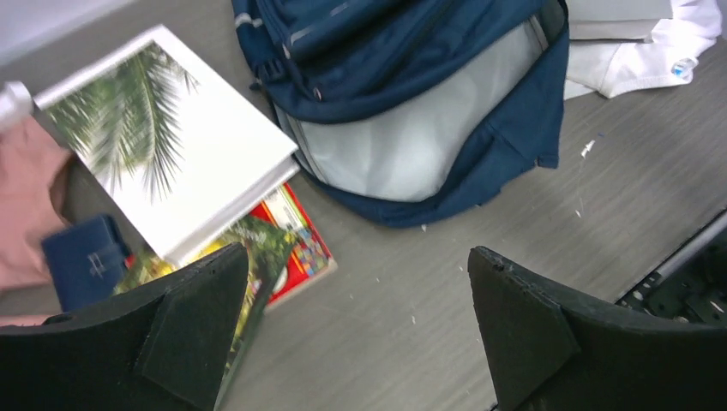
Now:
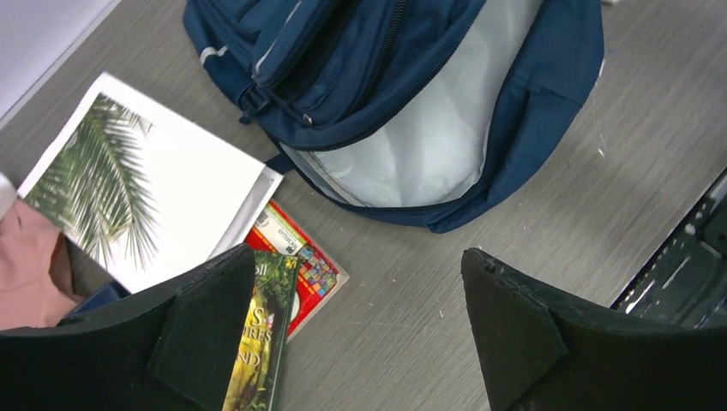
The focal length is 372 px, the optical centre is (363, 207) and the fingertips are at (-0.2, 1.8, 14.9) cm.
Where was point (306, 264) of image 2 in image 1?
[301, 243]
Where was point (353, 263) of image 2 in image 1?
[345, 254]
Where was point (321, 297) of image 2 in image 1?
[308, 276]
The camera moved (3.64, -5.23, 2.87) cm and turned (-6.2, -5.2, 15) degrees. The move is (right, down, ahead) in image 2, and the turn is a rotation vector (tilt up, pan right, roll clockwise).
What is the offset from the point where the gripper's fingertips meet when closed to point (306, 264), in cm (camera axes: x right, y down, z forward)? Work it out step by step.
Same point in image 1: (301, 243)
Lens distortion: small
Without the rotation = (301, 243) rotated by (6.2, 5.2, -15) degrees = (341, 213)
Disparity in y = 213 − 264 = -51 px
Pixels from centre = 213 − 207 = 6 px
Depth = (focal length × move down − pixels from centre × move ahead) ÷ disparity = (372 × (-5.23) − 6 × 2.87) ÷ (-51) = (-1945.56 − 17.22) ÷ (-51) = -1962.78 ÷ (-51) = 38.5 cm
Right of the camera = (x − centre x) × depth ÷ focal length = (306 − 363) × 38.5 ÷ 372 = -5.9 cm
Down from the camera = (y − centre y) × depth ÷ focal length = (264 − 207) × 38.5 ÷ 372 = 5.9 cm
From the fingertips = (right, down, depth) − fingertips = (-5.9, 5.9, 38.5) − (-0.2, 1.8, 14.9) = (-5.7, 4.1, 23.6) cm
Between the fingers? no
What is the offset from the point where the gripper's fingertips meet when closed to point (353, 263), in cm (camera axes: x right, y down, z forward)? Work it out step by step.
Same point in image 1: (345, 254)
Lens distortion: small
Without the rotation = (345, 254) rotated by (6.2, 5.2, -15) degrees = (386, 213)
Disparity in y = 213 − 263 = -50 px
Pixels from centre = 213 − 207 = 6 px
Depth = (focal length × move down − pixels from centre × move ahead) ÷ disparity = (372 × (-5.23) − 6 × 2.87) ÷ (-50) = (-1945.56 − 17.22) ÷ (-50) = -1962.78 ÷ (-50) = 39.3 cm
Right of the camera = (x − centre x) × depth ÷ focal length = (353 − 363) × 39.3 ÷ 372 = -1.1 cm
Down from the camera = (y − centre y) × depth ÷ focal length = (263 − 207) × 39.3 ÷ 372 = 5.9 cm
From the fingertips = (right, down, depth) − fingertips = (-1.1, 5.9, 39.3) − (-0.2, 1.8, 14.9) = (-0.9, 4.1, 24.4) cm
Between the fingers? no
